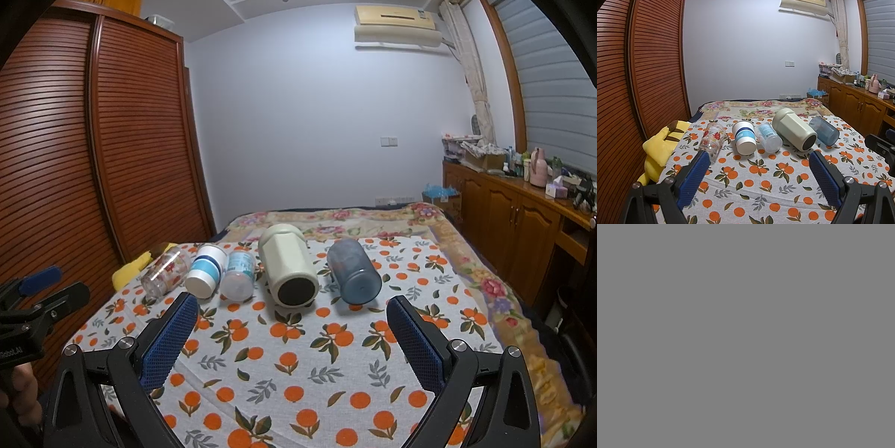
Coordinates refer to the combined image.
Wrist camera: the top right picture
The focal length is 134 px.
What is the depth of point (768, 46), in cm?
204.5
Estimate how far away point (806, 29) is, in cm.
196.1
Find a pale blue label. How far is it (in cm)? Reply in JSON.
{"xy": [766, 130], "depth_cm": 37.7}
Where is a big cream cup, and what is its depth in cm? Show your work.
Position in the image: (795, 128)
Opposite edges: (785, 139), (803, 120)
Size in the image = sqrt((803 - 785)^2 + (139 - 120)^2) = 26 px
Actual size: about 7.5 cm
Distance = focal length * actual size / size in the image = 134 * 7.5 / 26 = 38.7 cm
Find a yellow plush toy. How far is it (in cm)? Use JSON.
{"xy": [658, 147], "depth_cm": 44.9}
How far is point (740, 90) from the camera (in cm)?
230.4
